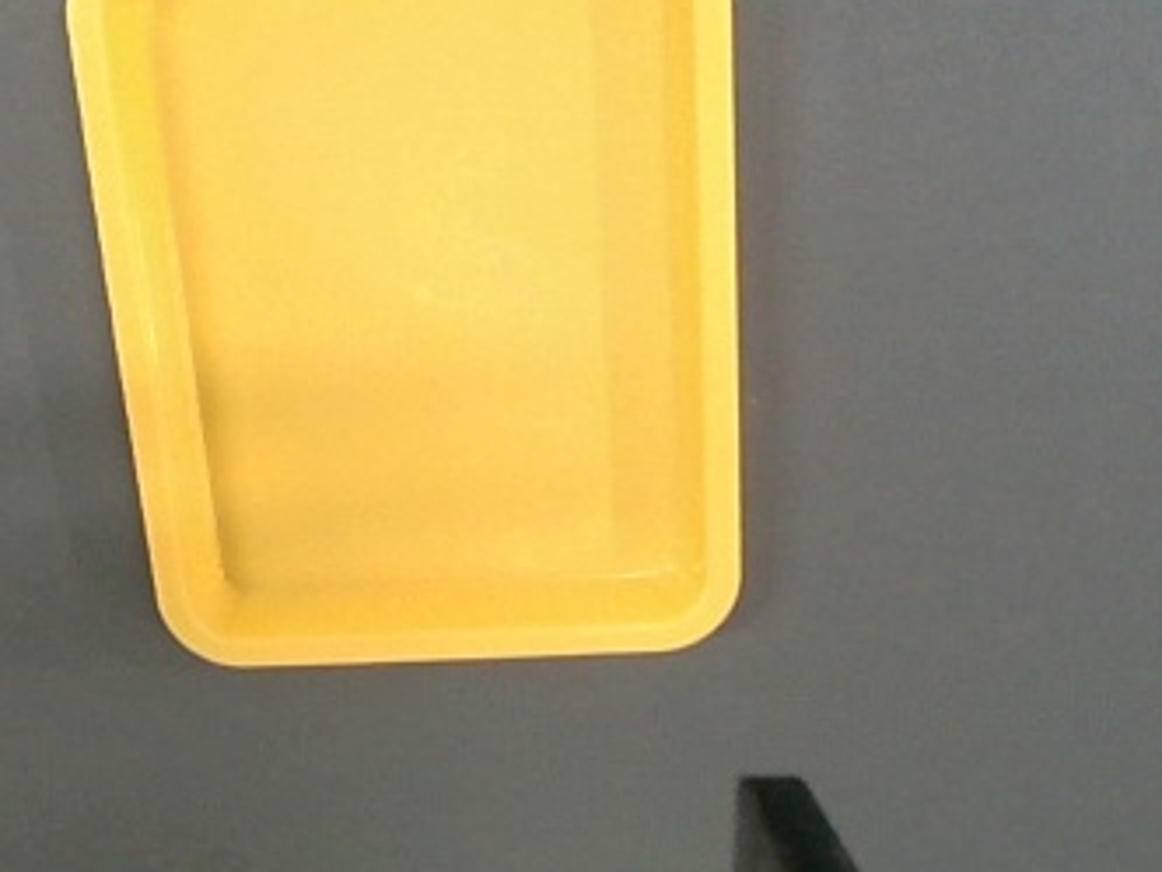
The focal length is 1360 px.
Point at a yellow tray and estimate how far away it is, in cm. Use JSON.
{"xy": [411, 141], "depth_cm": 58.2}
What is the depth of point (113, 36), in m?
0.56
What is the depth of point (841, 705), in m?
0.65
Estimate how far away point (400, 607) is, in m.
0.64
